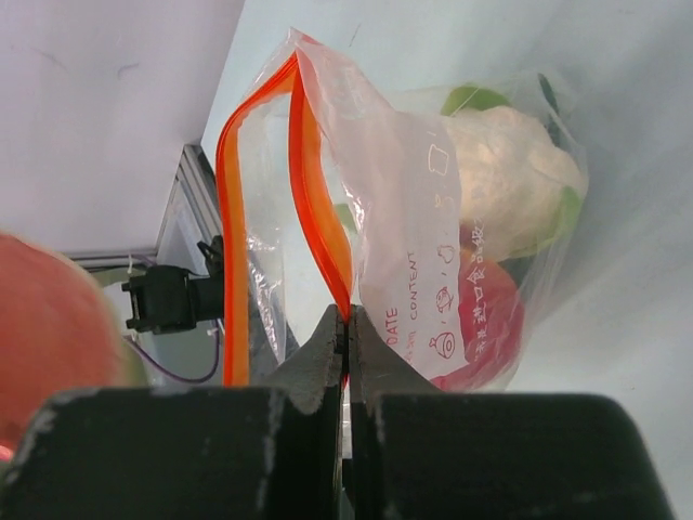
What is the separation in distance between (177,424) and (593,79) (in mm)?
310

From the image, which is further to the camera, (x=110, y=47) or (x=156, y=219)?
(x=156, y=219)

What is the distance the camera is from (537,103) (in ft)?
0.947

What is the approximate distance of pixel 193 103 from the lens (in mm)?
710

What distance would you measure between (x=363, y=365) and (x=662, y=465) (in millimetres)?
257

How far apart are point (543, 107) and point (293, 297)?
35.6 cm

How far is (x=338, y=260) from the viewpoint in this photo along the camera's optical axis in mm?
133

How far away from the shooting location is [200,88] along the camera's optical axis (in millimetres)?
695

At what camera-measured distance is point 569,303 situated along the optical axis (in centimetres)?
28.1

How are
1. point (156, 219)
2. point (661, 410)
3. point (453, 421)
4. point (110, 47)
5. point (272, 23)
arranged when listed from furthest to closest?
point (156, 219), point (110, 47), point (272, 23), point (661, 410), point (453, 421)

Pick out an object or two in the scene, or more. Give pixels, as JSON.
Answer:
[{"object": "tomato", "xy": [487, 314]}]

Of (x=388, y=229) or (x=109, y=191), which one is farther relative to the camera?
(x=109, y=191)

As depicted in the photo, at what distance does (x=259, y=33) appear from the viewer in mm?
556

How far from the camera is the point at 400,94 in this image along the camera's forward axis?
0.375 meters

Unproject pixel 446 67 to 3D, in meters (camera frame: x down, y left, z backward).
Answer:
(-0.160, -0.077, -0.343)

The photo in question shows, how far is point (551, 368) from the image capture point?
11.52 inches

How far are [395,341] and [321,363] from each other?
0.159 ft

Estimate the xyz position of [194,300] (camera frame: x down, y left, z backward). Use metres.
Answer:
(0.051, 0.216, -0.581)
